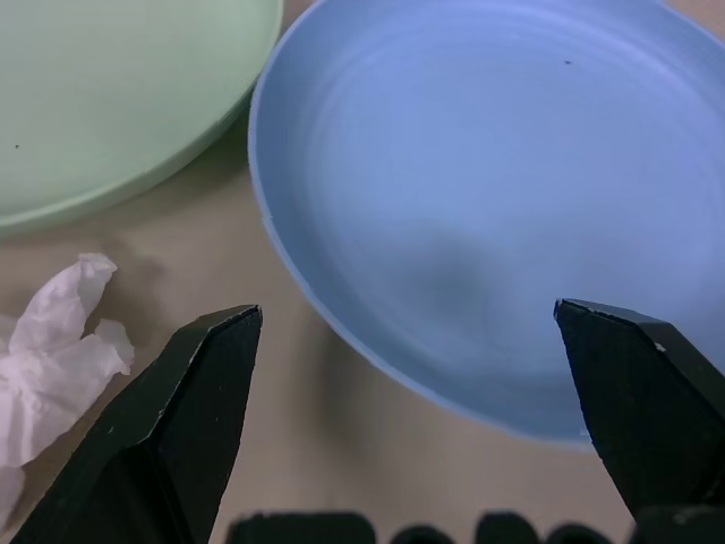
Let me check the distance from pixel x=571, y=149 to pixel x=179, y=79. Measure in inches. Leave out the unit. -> 6.1
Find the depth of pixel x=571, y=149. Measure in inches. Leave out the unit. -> 6.9
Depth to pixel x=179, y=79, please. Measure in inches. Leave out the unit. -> 6.5
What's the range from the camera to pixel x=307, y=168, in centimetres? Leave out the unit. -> 14.3
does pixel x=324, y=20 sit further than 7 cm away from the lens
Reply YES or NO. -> YES
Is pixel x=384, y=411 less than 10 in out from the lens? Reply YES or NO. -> YES
